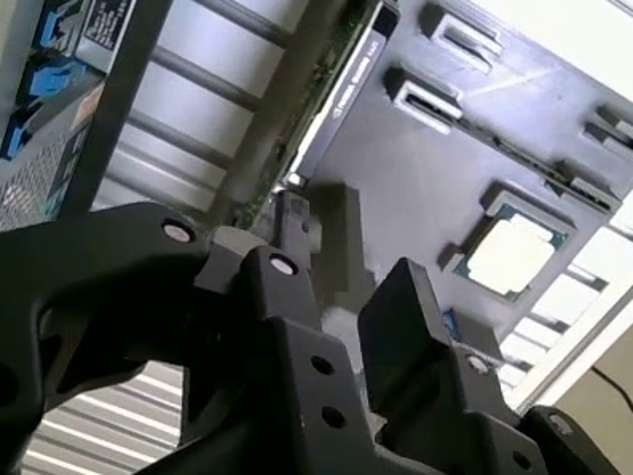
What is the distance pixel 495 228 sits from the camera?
371mm

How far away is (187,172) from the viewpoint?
0.380 m

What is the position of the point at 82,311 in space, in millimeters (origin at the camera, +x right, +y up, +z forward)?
(-33, -11, 89)

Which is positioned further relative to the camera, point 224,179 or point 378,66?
point 224,179

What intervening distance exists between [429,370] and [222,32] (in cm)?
27.0

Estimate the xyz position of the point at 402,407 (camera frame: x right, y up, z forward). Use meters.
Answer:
(0.017, -0.033, 0.122)

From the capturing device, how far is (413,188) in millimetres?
375

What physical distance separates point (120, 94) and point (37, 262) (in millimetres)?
274

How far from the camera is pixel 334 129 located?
11.26 inches

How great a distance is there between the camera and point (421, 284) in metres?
0.142

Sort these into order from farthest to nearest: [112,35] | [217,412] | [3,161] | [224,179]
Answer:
1. [224,179]
2. [112,35]
3. [3,161]
4. [217,412]

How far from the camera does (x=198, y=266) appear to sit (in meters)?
0.109

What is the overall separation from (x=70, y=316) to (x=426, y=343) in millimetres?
68

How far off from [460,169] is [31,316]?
1.051 feet

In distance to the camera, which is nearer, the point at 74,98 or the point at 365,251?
the point at 74,98

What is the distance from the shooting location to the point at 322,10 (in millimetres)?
329

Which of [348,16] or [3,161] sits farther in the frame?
[348,16]

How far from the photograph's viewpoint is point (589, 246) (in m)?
0.399

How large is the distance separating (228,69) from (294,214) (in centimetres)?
23.3

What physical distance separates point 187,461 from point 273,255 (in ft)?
0.162

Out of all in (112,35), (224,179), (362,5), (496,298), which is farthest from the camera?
(496,298)

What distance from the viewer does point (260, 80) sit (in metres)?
0.354

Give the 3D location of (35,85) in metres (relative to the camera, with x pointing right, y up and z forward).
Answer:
(-0.093, 0.050, 0.211)
